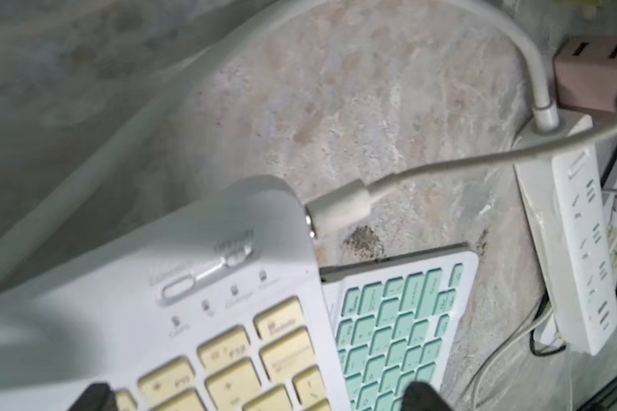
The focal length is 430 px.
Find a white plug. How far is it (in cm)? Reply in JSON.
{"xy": [561, 189], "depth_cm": 25.7}
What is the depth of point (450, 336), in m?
0.277
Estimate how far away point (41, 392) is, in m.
0.111
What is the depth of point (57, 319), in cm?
10.7
